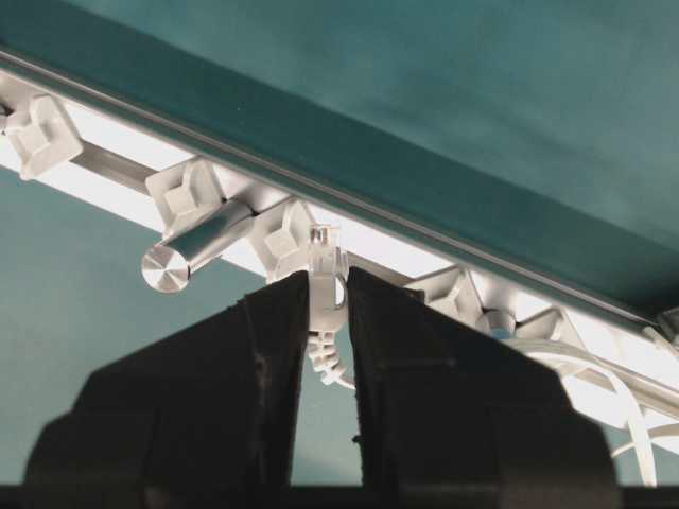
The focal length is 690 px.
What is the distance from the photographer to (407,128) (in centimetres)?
22.0

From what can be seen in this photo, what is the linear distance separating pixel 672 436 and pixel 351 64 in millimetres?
145

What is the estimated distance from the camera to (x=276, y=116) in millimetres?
228

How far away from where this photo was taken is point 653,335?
0.197 metres

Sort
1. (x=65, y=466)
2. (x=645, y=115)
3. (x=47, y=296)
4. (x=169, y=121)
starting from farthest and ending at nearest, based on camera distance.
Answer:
(x=47, y=296), (x=169, y=121), (x=645, y=115), (x=65, y=466)

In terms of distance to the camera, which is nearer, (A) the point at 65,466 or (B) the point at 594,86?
(A) the point at 65,466

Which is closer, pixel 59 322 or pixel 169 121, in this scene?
pixel 169 121

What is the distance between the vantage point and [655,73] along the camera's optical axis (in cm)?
20.2

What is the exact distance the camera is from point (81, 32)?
23.3cm

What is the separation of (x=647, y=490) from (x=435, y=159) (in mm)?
156

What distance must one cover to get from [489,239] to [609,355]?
5.2cm

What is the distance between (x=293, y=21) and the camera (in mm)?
219

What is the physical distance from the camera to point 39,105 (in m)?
0.203

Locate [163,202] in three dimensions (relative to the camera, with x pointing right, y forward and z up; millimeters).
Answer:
(-51, 207, 19)

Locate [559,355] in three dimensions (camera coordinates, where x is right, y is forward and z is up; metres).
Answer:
(0.058, 0.179, -0.024)

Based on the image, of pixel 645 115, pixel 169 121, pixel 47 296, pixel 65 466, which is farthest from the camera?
pixel 47 296

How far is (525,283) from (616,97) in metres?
0.063

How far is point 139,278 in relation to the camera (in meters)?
0.255

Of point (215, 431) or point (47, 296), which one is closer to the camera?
point (215, 431)

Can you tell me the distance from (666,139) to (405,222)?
0.082 metres

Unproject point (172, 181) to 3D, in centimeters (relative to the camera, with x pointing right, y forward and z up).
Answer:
(-4.8, 20.5, 2.4)

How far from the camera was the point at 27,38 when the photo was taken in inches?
9.32
